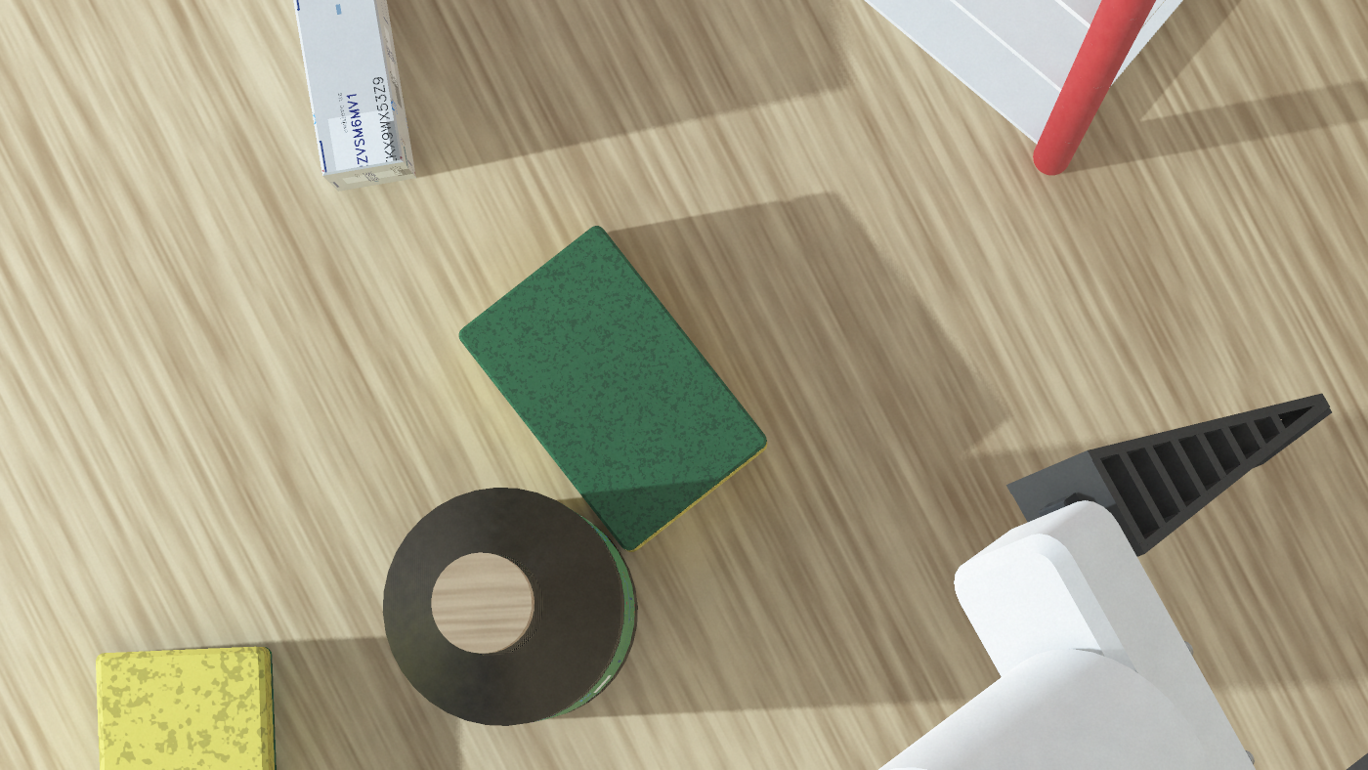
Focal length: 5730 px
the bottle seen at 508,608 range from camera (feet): 5.6
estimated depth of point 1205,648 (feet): 6.6
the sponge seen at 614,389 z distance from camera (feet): 6.5
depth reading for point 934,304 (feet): 6.6
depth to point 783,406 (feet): 6.6
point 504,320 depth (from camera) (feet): 6.5
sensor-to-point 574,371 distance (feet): 6.5
